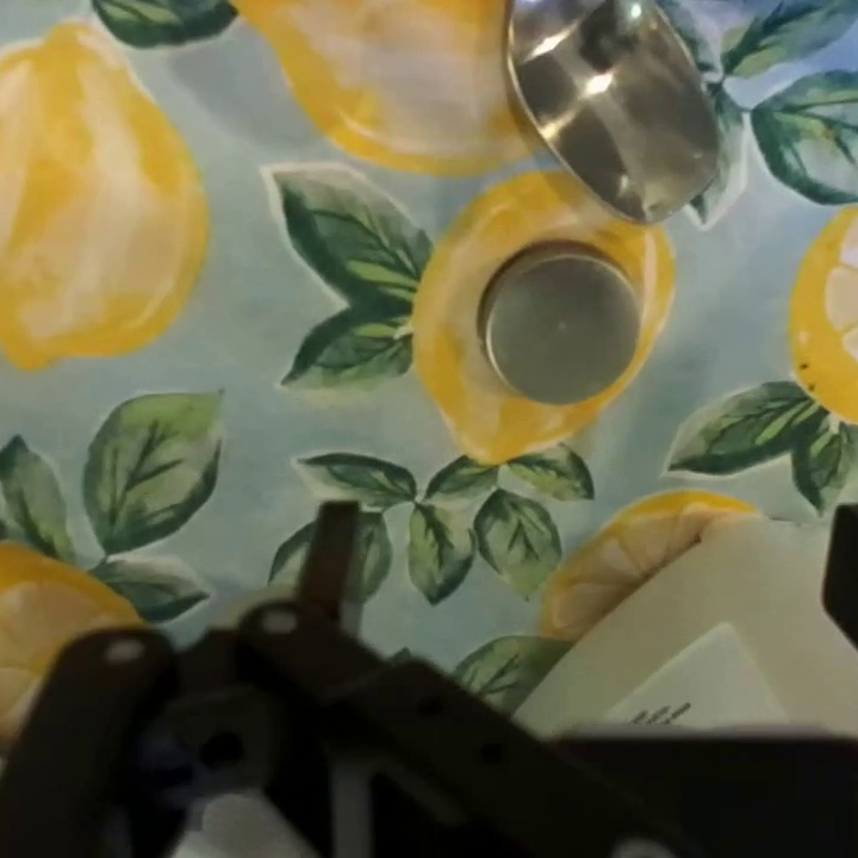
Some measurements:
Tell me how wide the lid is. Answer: roughly 1.7 inches
